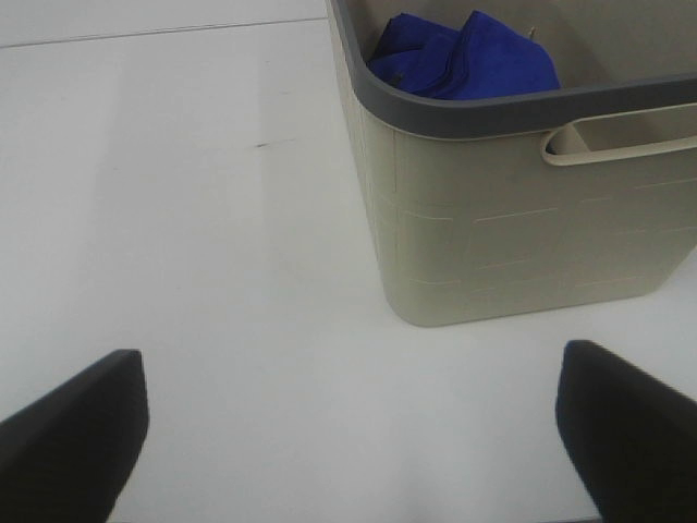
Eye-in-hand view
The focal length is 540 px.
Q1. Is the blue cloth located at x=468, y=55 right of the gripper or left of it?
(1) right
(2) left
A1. (1) right

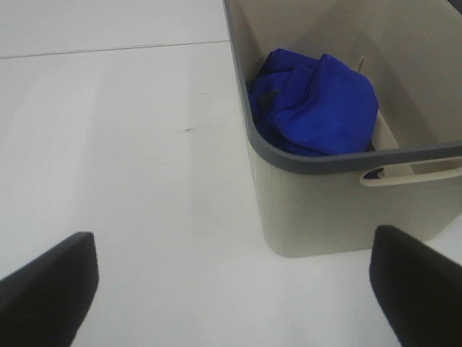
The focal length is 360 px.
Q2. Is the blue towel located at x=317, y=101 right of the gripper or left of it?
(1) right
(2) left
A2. (1) right

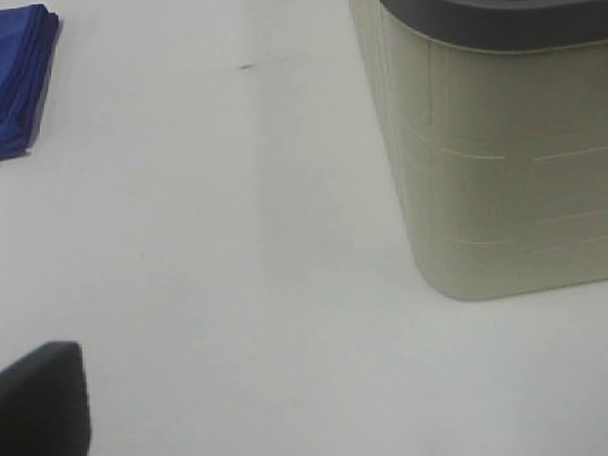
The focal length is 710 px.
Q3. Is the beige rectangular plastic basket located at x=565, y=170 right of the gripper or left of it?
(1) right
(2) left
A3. (1) right

